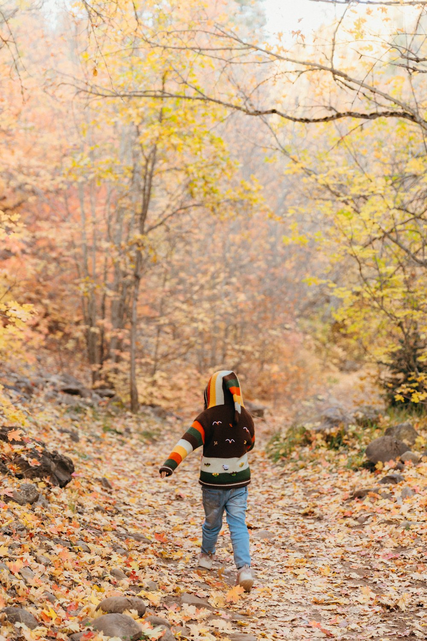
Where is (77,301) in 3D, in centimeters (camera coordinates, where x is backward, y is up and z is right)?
(-1809, 65, -481)

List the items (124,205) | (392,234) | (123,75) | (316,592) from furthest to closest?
(124,205)
(392,234)
(123,75)
(316,592)

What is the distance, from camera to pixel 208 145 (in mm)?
13844

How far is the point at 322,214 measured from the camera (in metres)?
14.9

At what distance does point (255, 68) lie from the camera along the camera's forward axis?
369 inches

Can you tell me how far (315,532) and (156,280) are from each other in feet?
44.8

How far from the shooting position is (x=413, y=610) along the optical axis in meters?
4.11

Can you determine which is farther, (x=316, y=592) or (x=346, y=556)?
(x=346, y=556)

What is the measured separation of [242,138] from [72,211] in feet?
23.7

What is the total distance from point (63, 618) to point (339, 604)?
237 cm

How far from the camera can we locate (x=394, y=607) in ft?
13.7

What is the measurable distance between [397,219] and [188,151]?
25.1ft

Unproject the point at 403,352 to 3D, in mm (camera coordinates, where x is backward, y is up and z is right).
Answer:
(-10242, -635, 3795)

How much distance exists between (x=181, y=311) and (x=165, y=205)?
3.34m

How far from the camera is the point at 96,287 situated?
42.9ft

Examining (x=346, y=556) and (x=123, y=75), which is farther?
(x=123, y=75)

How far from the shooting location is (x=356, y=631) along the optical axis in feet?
12.7

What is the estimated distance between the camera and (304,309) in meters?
26.2

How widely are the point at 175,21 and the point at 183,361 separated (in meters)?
11.1

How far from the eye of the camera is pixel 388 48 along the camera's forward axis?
6.01 metres

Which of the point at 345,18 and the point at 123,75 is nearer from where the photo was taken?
the point at 345,18

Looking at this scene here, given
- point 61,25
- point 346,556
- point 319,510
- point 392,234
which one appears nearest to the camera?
point 346,556

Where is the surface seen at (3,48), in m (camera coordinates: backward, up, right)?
(-11.83, 6.25, -4.83)
